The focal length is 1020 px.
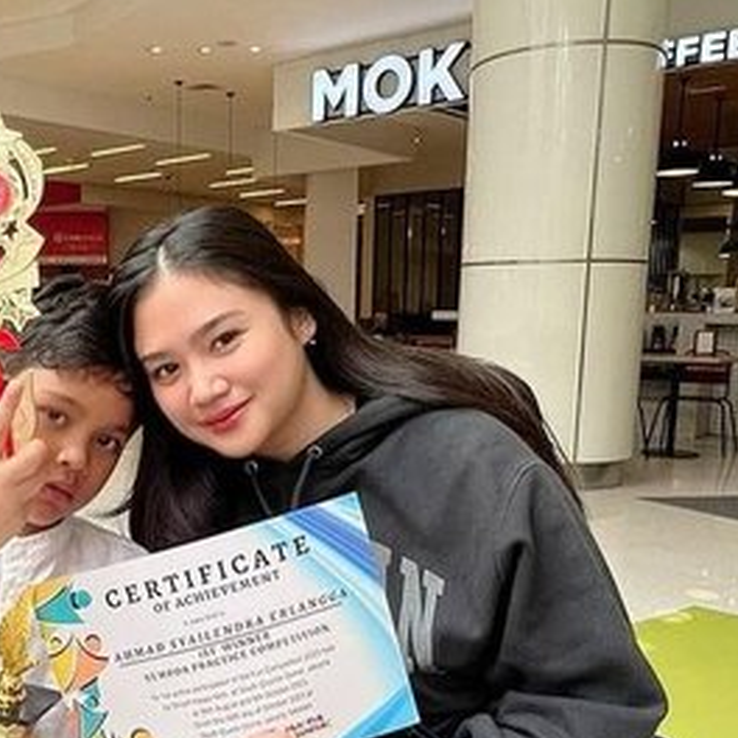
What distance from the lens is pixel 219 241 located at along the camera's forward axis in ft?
3.33

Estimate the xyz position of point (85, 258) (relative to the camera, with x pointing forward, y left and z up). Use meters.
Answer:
(18.13, 5.15, 2.00)

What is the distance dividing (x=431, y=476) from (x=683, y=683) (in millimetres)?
2257

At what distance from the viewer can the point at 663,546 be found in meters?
4.67

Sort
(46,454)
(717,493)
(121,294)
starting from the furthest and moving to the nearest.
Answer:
(717,493), (121,294), (46,454)

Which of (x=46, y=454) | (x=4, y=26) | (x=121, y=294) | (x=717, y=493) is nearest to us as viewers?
(x=46, y=454)

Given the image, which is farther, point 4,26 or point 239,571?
point 4,26

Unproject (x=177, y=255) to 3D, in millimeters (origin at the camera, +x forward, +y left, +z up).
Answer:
(1001, 190, 110)

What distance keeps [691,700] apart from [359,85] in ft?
22.6

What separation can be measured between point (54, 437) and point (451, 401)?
1.34ft

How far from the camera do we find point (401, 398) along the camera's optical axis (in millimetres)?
1082

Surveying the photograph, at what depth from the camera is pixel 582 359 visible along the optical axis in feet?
18.9

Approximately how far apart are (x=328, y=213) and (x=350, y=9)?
13.6ft

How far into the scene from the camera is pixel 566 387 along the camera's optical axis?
5.80 metres

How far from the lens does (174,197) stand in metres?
20.6

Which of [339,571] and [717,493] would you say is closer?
[339,571]

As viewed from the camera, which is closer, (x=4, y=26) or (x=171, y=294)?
(x=171, y=294)

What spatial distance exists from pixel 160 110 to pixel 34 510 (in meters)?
12.1

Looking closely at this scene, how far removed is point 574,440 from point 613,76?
6.11 ft

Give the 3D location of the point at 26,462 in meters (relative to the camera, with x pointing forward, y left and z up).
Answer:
(0.83, 0.29, -0.08)

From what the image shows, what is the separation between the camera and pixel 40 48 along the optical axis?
31.0ft

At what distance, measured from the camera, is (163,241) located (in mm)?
1017

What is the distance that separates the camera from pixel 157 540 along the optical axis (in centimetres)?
112
